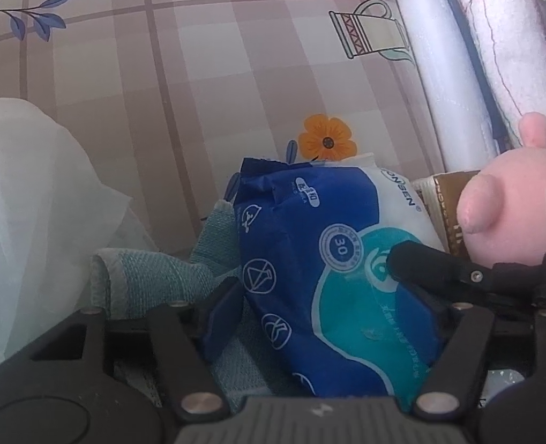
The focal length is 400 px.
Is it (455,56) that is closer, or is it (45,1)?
(45,1)

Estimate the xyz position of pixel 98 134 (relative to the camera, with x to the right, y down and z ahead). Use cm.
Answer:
(-9.2, -4.3, 19.1)

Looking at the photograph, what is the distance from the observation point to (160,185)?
0.197 meters

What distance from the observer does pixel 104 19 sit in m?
0.201

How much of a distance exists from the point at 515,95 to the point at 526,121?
2.0 cm

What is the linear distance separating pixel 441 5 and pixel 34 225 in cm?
29.5

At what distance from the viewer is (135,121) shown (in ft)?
0.651

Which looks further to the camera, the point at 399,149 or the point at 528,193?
the point at 399,149

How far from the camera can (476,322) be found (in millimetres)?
85

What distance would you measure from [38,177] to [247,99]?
0.141 meters

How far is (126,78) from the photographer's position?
0.656 ft

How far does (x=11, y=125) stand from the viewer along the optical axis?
10.1cm

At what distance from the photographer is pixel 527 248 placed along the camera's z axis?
0.154 metres

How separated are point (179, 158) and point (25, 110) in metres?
0.093

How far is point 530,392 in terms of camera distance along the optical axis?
5.6cm

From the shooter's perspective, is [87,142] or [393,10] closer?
[87,142]

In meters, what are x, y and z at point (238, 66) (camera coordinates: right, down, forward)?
(-0.022, -0.090, 0.221)

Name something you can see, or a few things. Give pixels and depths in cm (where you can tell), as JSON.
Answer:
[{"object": "checked bed", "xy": [155, 41], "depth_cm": 20.8}, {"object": "blue pack", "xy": [344, 266]}]
